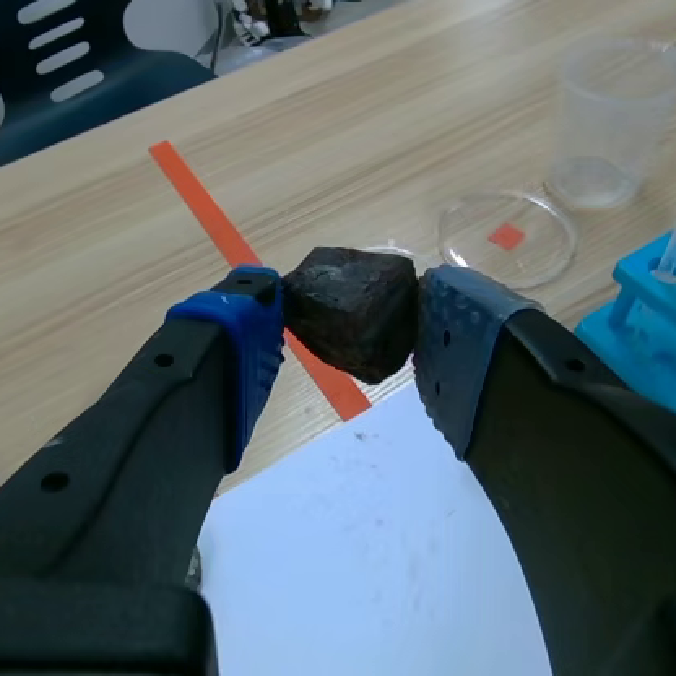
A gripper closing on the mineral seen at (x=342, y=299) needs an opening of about 29 mm.
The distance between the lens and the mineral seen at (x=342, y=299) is 131 mm.
